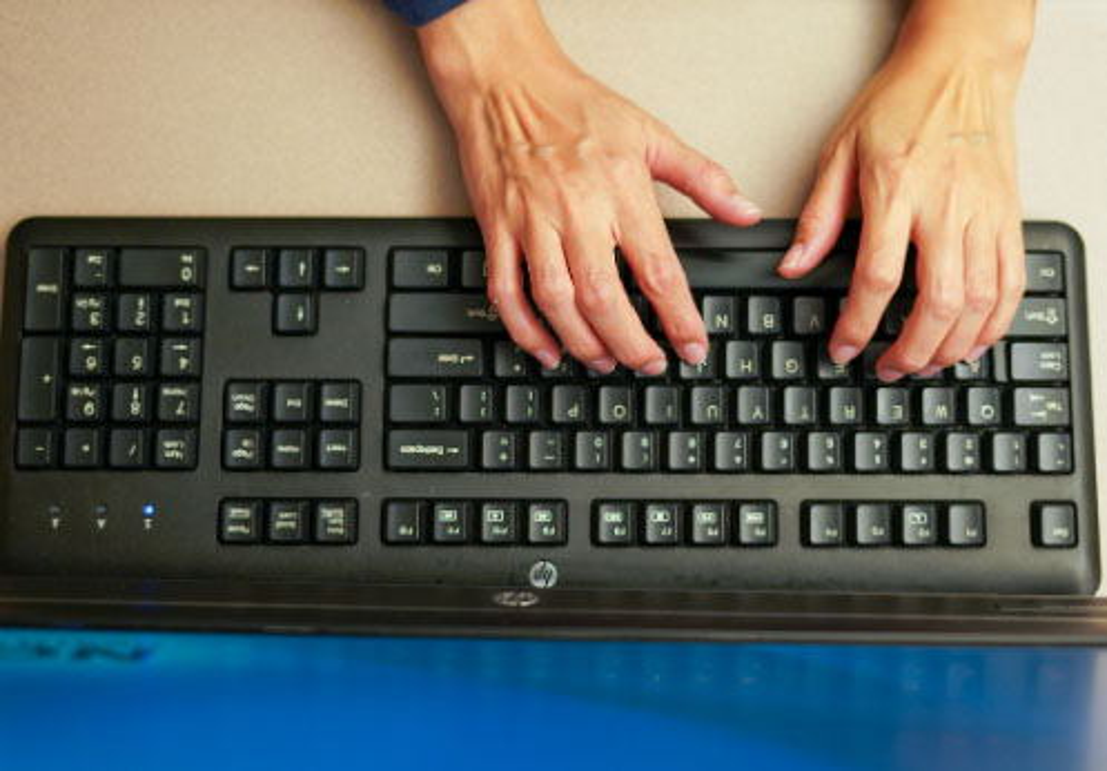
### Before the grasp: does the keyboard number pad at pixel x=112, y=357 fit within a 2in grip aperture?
No

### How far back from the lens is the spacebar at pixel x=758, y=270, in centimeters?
62.0

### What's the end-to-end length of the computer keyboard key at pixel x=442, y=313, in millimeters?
49

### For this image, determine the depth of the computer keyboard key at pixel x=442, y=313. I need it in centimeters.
62.5

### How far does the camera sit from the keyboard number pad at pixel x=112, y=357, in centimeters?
62.4

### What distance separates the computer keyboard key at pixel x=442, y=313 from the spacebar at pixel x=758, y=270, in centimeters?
13.5

